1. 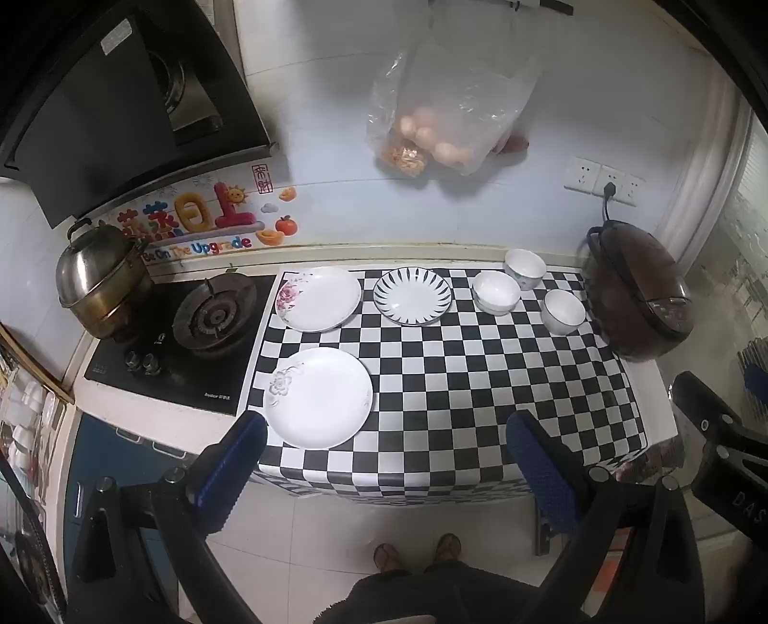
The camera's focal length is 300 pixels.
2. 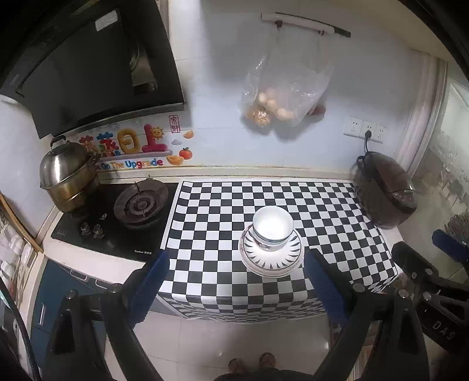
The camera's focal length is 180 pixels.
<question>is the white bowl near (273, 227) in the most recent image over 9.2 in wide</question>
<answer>No</answer>
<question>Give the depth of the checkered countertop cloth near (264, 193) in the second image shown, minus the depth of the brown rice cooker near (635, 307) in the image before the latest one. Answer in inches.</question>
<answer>11.5 in</answer>
